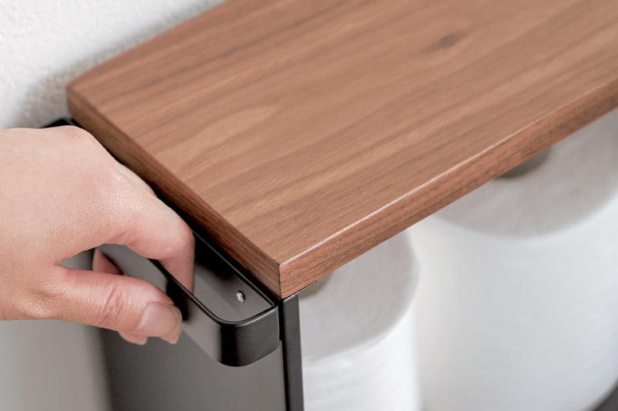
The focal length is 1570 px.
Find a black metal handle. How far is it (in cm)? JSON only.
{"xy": [211, 303], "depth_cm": 58.7}
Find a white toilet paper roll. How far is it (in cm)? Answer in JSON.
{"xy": [362, 401], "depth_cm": 64.9}
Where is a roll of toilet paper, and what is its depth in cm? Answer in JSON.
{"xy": [530, 289], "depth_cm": 67.3}
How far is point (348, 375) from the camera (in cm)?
63.8
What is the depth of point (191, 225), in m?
0.611
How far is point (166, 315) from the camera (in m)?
0.610
